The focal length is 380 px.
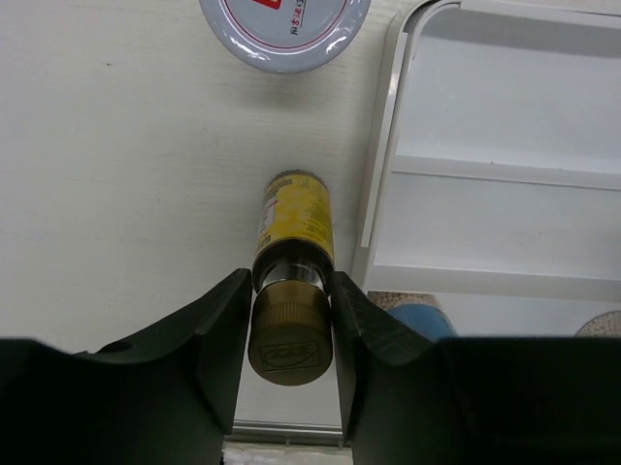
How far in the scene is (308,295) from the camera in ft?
0.431

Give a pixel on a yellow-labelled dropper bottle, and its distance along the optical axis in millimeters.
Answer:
(294,218), 178 millimeters

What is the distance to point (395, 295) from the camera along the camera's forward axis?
250 mm

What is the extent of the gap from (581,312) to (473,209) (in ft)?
0.446

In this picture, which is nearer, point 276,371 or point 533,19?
point 276,371

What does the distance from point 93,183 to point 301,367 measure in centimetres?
20.3

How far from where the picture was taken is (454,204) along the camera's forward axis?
255 millimetres

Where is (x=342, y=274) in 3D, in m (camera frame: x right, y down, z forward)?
(0.014, 0.014, 0.137)

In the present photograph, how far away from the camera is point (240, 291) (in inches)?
4.99

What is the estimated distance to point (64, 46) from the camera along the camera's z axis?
8.57 inches

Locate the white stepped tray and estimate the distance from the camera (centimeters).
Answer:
(485,194), 25.2 centimeters

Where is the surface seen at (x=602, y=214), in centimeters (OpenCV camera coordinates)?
(20.6, -1.5, 25.9)

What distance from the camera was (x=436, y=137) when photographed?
0.234 meters

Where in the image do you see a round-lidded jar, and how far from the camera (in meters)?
[286,29], 0.133 meters

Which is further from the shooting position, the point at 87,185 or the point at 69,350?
the point at 69,350

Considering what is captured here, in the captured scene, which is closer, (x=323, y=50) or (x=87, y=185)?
(x=323, y=50)

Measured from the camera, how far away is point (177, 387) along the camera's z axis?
0.068 m

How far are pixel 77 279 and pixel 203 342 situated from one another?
0.821 ft

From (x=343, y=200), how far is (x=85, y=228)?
0.597 ft

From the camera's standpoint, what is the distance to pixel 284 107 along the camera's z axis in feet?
0.767
